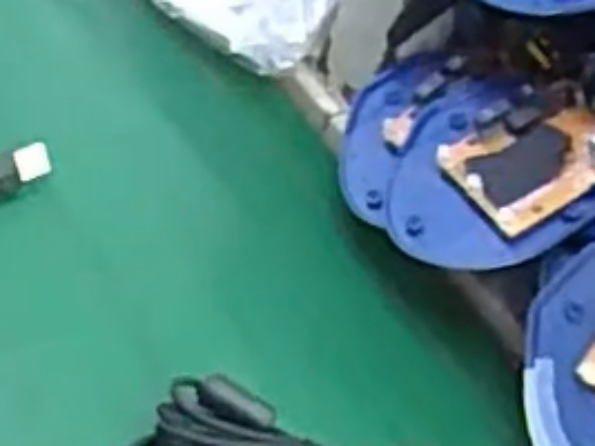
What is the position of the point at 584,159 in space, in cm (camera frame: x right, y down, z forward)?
(9.6, -2.2, 47.4)

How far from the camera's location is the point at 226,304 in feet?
1.712

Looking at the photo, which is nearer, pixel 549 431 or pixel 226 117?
pixel 549 431

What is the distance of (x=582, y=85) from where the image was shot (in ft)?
1.614

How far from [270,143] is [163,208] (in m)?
0.055

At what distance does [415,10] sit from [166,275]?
0.141 metres

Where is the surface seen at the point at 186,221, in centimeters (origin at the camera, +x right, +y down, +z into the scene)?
(-4.4, 0.0, 52.9)

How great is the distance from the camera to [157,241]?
1.716 feet

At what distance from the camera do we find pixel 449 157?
490 millimetres

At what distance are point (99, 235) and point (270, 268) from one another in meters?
0.069

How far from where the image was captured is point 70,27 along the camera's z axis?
0.566 meters

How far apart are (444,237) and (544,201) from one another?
3.6 cm

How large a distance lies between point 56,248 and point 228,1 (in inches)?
5.29

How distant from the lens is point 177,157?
53.8cm

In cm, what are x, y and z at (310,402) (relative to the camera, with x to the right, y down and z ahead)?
(0.4, 6.7, 51.1)

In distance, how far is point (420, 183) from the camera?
19.46 inches

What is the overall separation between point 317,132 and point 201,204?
0.206 ft

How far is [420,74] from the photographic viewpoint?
1.764 ft

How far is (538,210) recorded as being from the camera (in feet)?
1.560
